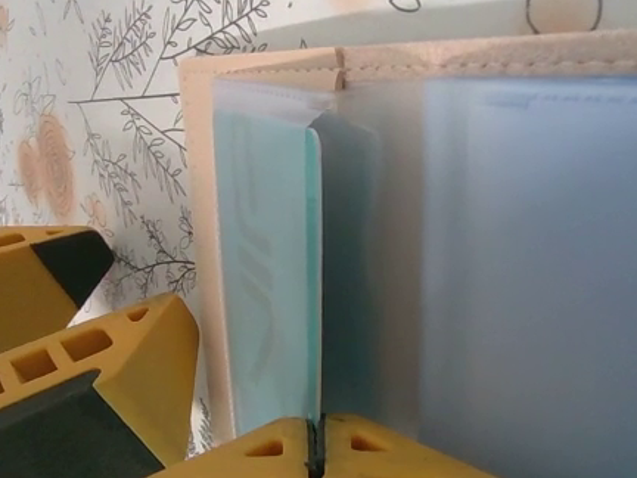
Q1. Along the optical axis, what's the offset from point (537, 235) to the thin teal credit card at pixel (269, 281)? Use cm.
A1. 4.1

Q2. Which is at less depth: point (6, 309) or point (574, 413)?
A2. point (574, 413)

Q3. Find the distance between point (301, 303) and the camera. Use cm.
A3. 10.3

